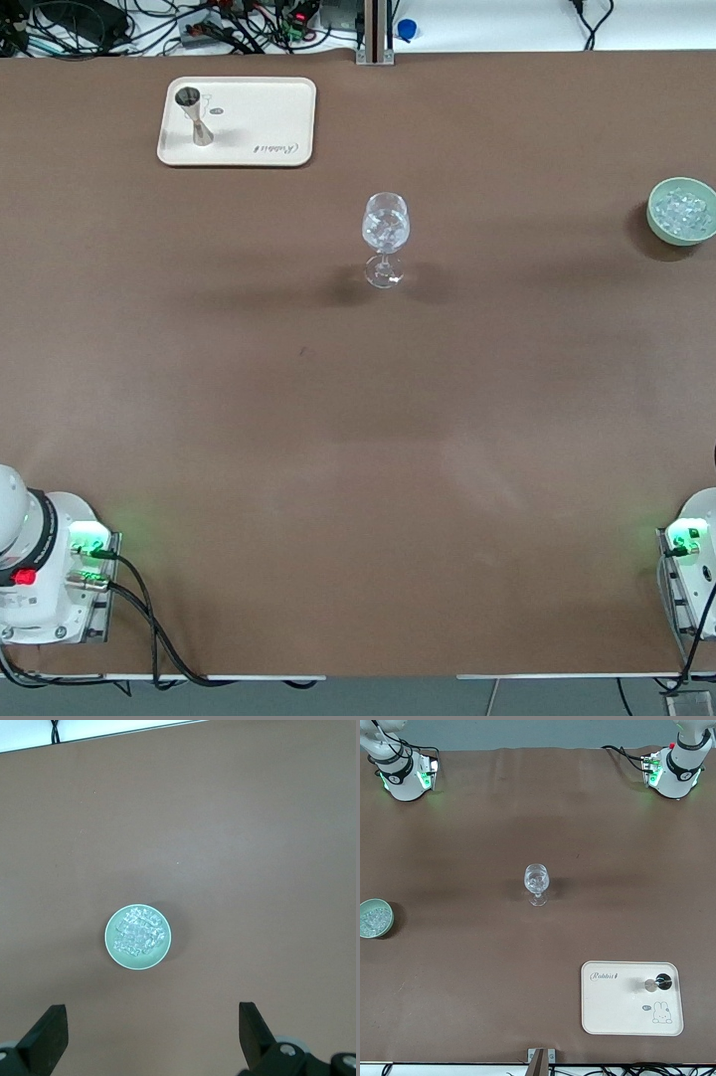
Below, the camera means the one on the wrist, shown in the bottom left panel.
Q: I need the actual distance from the pale green bowl at (113, 946) to the ice at (138, 936), not the on-screen one. Use centimetres. Round it. Use a full sentence.
A: The straight-line distance between the pale green bowl at (113, 946) and the ice at (138, 936) is 6 cm.
Q: Before I do anything, I need to know how wide the pale green bowl at (113, 946) is. Use centimetres. Round it. Use a full sentence.
A: Width-wise, the pale green bowl at (113, 946) comes in at 14 cm.
Q: Looking at the picture, what's the actual width of the ice at (138, 936)? Use centimetres. Round it. Use a full sentence.
A: Edge to edge, the ice at (138, 936) spans 11 cm.
